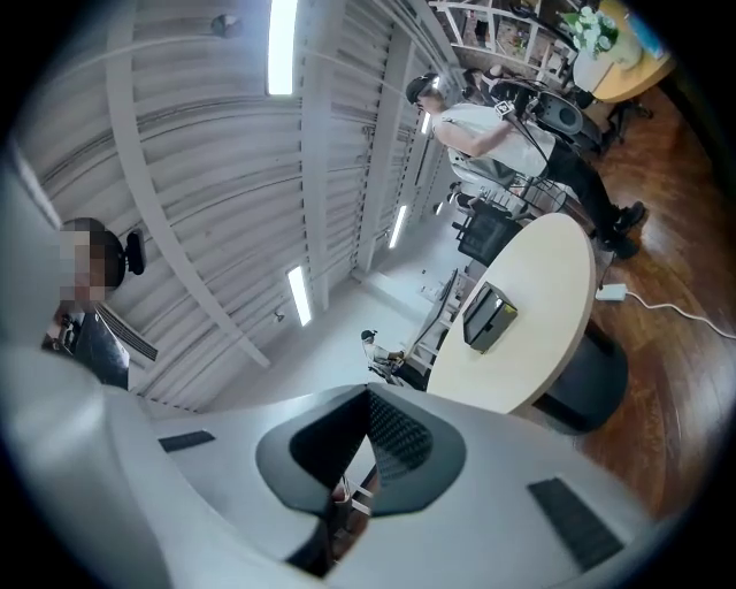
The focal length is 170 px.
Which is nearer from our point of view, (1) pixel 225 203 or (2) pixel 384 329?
(1) pixel 225 203

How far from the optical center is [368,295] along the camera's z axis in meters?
4.22

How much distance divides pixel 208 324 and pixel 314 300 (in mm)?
2077

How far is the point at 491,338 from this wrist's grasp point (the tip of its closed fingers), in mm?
590

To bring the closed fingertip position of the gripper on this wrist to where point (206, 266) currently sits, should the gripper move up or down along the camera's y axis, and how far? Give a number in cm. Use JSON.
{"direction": "up", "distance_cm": 33.1}

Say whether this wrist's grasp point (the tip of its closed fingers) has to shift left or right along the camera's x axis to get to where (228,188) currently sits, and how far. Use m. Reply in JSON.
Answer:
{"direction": "left", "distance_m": 1.385}

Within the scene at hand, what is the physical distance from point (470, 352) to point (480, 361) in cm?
11.3

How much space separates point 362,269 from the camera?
4459 millimetres

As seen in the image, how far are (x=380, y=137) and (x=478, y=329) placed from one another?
340.6 cm

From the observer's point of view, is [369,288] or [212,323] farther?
[369,288]

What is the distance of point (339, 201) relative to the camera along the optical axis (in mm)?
2775

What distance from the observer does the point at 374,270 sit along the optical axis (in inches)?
175.78

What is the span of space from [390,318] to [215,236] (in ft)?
11.41

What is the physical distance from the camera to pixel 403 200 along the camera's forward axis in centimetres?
419.2

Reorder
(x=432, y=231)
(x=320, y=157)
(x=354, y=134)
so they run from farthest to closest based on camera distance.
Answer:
(x=432, y=231)
(x=354, y=134)
(x=320, y=157)

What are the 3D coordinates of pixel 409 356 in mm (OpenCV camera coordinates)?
(697, 1042, 2649)

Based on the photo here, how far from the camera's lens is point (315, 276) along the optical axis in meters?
3.10

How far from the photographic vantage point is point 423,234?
5003 millimetres

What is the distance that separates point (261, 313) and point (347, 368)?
6.011 feet

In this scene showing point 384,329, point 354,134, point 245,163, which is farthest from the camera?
point 384,329

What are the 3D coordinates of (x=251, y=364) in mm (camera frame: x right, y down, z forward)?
(-2141, 1343, 2712)

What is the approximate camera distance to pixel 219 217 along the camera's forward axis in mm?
1372

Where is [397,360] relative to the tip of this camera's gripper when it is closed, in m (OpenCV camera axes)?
(0.505, 1.076, 2.579)

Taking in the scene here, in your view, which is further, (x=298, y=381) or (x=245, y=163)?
(x=298, y=381)

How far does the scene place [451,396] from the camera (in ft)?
1.81

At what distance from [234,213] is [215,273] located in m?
0.71

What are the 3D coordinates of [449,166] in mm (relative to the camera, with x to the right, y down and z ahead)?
(2275, -3477, 3892)
